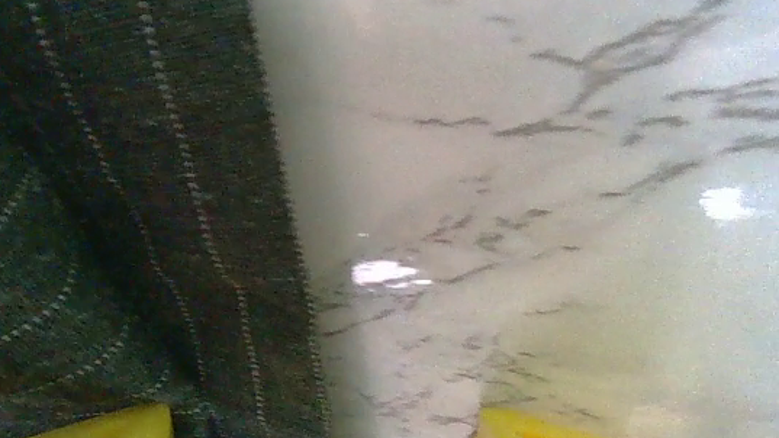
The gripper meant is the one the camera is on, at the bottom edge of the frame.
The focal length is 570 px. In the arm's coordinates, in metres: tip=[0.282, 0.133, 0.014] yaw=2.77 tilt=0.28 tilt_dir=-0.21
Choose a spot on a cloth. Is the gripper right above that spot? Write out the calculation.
Cloth: pixel (68, 182)
Going straight down, the gripper lands at: (321, 426)
Gap right in the picture ~ -0.033 m
Gap up in the picture ~ 0.044 m
Picture right, in the arm's axes = (cos(yaw), sin(yaw)) = (cos(2.77), sin(2.77)) = (-0.932, 0.363)
Picture up, in the arm's axes = (-sin(yaw), cos(yaw)) = (-0.363, -0.932)
Move = gap right * picture right + gap up * picture up = -0.033 * (-0.932, 0.363) + 0.044 * (-0.363, -0.932) = (0.015, -0.053) m
New position = tip + move = (0.282, 0.133) + (0.015, -0.053) = (0.297, 0.080) m
Distance to move = sqrt(0.015**2 + (-0.053)**2) = 0.055 m
Lined up (within 0.02 m)? 0.055 >= 0.02, so no
